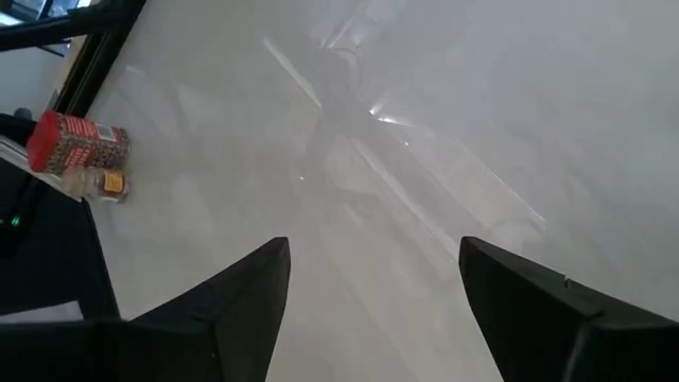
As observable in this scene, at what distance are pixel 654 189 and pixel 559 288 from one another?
0.137 m

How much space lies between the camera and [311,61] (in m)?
0.287

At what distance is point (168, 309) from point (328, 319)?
7.78 inches

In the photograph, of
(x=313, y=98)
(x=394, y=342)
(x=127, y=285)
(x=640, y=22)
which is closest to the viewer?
(x=640, y=22)

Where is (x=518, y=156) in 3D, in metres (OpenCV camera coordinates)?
(0.098, -0.020, 0.192)

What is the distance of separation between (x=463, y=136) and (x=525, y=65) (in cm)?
5.2

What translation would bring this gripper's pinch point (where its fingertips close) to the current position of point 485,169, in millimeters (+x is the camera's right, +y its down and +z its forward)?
(72, -32, 92)

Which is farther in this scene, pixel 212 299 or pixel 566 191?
pixel 566 191

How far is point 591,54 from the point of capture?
7.04 inches

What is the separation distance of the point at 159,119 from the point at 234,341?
1.361 feet

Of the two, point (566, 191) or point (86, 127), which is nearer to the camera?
point (566, 191)

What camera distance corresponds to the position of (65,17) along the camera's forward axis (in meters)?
0.451

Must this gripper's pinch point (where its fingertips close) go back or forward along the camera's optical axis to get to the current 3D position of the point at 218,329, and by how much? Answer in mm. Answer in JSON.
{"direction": "back", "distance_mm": 50}

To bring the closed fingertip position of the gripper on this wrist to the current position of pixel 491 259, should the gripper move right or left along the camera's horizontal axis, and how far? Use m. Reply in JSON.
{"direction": "right", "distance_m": 0.026}

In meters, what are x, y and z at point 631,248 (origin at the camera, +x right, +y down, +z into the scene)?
(0.136, 0.027, 0.161)

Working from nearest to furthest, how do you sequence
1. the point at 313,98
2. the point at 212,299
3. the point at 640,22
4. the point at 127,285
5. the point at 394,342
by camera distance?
the point at 212,299 < the point at 640,22 < the point at 394,342 < the point at 313,98 < the point at 127,285

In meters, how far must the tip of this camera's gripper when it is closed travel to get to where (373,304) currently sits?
0.132

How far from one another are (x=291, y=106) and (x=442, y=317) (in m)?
0.201

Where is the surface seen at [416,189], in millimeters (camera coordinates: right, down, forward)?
(47, -2, 222)

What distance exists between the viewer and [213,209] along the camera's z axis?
1.089 ft

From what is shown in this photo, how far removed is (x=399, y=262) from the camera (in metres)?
0.222

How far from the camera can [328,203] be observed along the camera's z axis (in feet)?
0.848

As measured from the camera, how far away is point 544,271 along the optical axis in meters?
0.079

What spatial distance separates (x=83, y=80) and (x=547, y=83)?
60.0 cm

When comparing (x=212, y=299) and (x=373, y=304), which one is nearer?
(x=212, y=299)

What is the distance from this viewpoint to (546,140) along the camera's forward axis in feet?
0.608

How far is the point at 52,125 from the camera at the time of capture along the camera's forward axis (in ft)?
1.223
